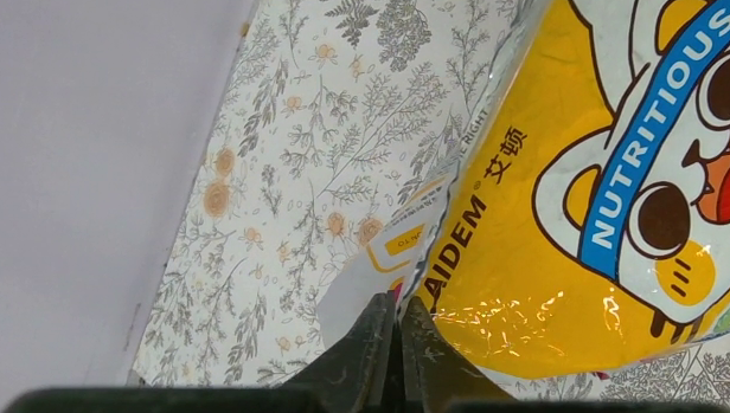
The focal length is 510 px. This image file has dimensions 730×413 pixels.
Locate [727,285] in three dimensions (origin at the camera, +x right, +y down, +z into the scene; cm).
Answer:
(12.5, 2.7, 16.4)

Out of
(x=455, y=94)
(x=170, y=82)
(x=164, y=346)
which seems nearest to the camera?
(x=455, y=94)

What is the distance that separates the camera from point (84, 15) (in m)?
0.463

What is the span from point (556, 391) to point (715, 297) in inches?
8.43

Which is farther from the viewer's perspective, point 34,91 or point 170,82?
point 170,82

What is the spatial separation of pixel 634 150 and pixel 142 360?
605mm

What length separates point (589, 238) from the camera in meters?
0.152

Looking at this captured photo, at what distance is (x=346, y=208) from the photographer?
0.468 metres

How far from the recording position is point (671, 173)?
0.154m

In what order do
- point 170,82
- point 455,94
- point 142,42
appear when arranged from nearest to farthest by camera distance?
point 455,94 → point 142,42 → point 170,82

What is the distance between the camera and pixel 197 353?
0.558m

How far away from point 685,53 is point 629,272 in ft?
0.226

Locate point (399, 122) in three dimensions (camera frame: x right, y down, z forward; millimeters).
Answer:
(31, -72, 447)

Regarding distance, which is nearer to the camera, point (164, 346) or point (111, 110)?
point (111, 110)

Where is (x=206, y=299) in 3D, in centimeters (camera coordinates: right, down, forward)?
(-16.9, 10.2, 55.7)

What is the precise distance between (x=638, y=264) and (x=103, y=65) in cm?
48.7

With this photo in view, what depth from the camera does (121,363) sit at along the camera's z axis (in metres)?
0.624

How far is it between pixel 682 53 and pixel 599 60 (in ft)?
0.091

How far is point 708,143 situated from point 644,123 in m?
0.026

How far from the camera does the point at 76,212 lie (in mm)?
517

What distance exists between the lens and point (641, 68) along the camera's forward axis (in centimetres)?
14.8

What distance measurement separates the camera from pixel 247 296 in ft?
1.723

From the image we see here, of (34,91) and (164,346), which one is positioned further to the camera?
(164,346)
